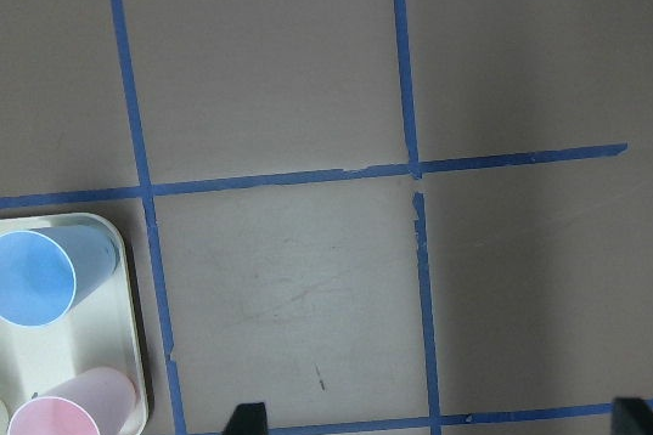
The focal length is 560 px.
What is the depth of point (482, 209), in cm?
50.1
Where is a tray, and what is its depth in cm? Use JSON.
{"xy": [95, 334], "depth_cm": 51.9}
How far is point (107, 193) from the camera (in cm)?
50.3
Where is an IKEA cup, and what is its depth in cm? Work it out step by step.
Location: (52, 267)
Edge pixels: (58, 226), (58, 318)
Apparent span = 318 - 226 = 92 px
Real span ≈ 7.2 cm
Depth = focal length × real span / apparent span = 560 × 7.2 / 92 = 43.8 cm
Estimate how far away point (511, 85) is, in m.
0.485
